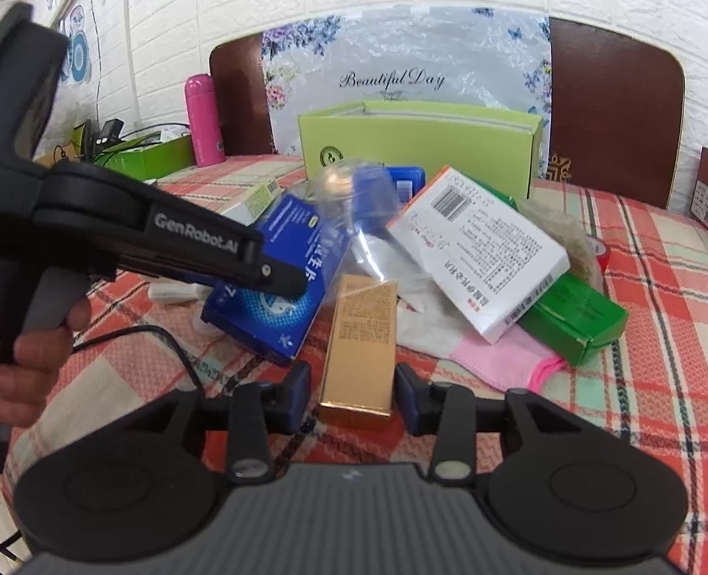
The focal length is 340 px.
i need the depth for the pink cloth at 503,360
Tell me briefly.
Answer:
Depth: 17.3 centimetres.
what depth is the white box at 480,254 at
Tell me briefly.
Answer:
19.1 centimetres.
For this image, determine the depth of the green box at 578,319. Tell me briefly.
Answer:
Depth: 16.4 centimetres.
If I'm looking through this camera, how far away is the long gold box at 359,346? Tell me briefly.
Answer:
It's about 13.6 centimetres away.
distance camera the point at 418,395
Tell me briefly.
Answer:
Maybe 10.0 centimetres.
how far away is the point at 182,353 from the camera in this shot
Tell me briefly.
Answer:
The camera is 19.3 centimetres from the point at 182,353.
